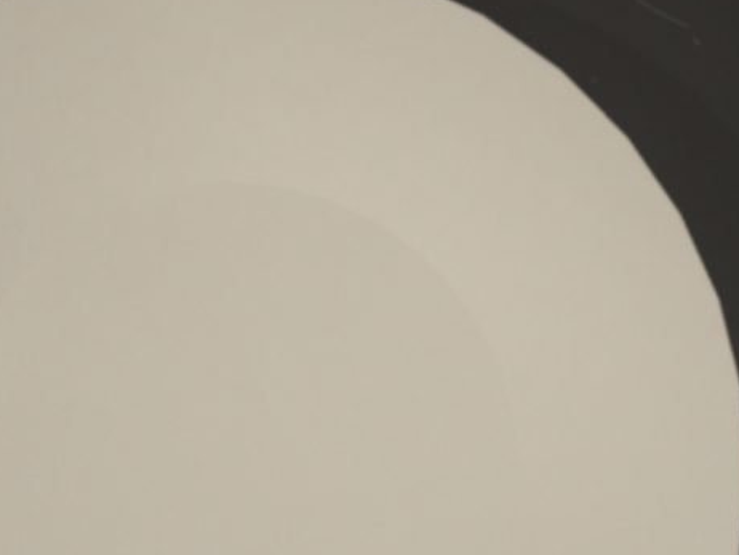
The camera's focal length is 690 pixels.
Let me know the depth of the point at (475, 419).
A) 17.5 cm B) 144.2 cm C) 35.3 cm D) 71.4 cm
A
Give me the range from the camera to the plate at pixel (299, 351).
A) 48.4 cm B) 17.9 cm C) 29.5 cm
B
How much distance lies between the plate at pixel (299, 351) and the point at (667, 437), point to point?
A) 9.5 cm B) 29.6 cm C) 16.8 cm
A
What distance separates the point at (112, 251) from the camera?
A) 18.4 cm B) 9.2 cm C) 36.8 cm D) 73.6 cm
A
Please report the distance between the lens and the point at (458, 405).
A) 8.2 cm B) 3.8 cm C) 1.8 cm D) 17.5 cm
D
